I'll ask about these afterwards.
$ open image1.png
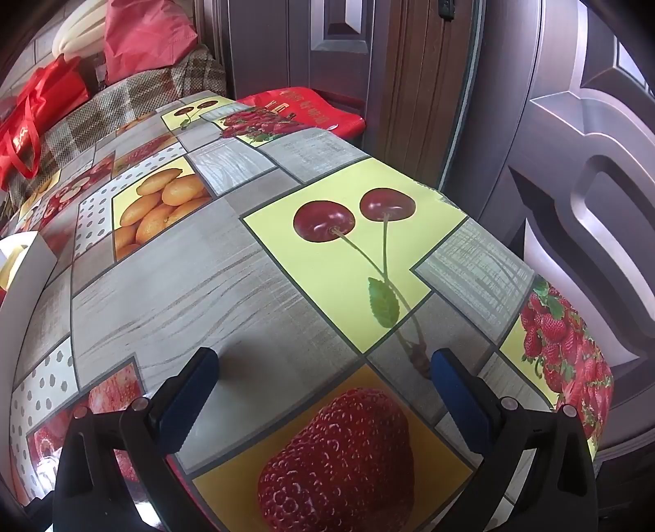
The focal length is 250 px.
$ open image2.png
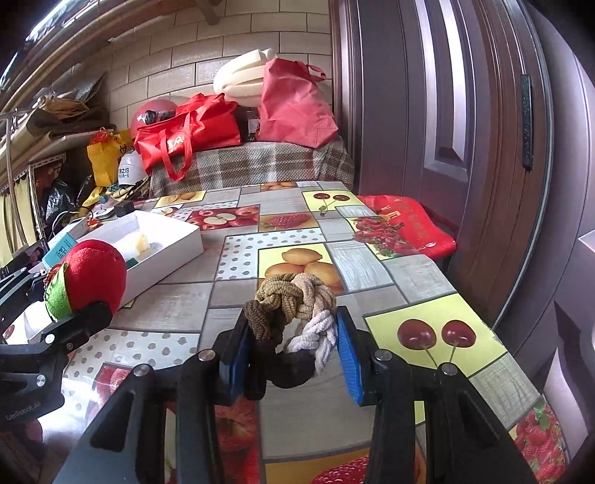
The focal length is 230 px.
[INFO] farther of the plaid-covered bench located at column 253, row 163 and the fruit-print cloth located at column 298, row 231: the plaid-covered bench
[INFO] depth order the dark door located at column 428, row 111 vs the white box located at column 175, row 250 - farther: the dark door
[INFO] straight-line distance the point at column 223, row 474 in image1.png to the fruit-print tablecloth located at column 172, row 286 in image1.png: 10.9cm
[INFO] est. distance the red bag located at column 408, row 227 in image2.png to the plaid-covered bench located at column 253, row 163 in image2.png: 53.0cm
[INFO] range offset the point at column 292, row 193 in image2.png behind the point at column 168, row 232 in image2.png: 20.7cm
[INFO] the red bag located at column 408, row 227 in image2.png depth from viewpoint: 60.6cm
